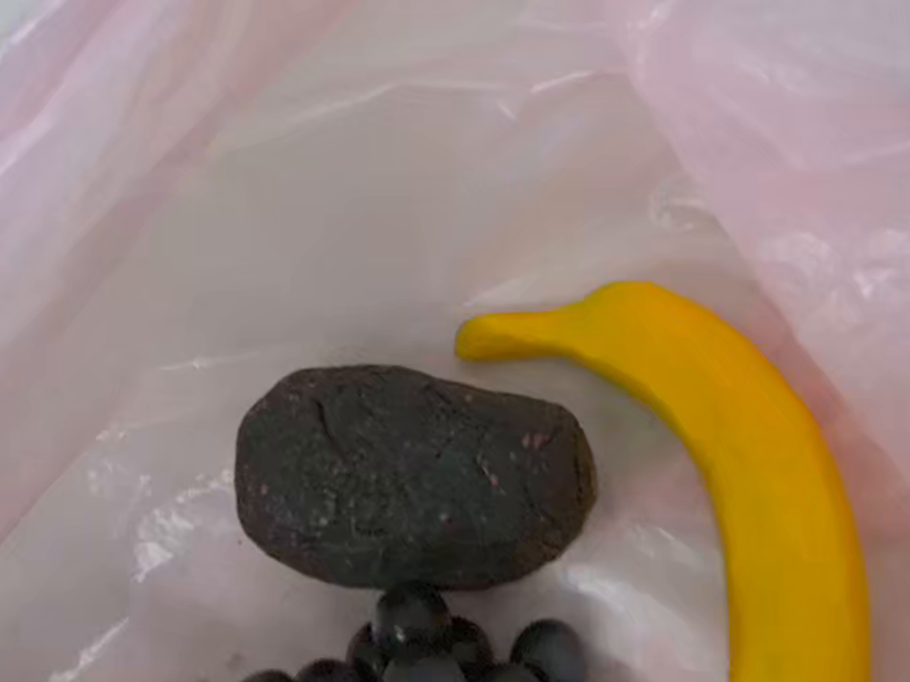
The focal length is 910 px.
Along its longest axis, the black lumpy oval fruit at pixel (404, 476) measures 8.5 centimetres.
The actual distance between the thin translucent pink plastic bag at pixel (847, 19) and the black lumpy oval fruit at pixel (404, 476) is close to 12.1 centimetres.
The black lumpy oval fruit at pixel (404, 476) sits 20.7 centimetres from the camera.
